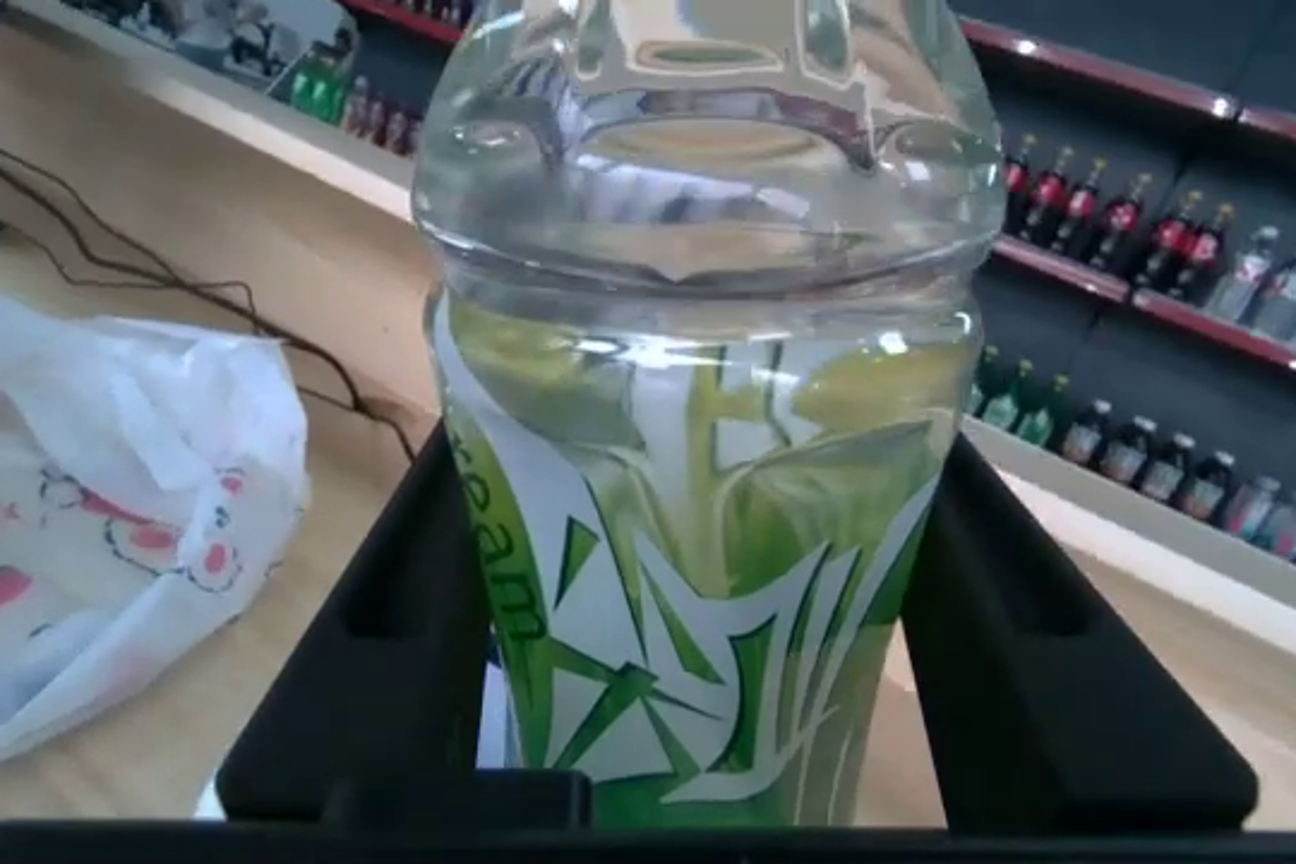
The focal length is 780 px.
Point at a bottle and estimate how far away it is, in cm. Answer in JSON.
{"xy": [1237, 289], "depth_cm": 162.2}
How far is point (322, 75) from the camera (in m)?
2.107
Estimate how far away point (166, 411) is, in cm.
37.1
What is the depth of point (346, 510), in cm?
44.1
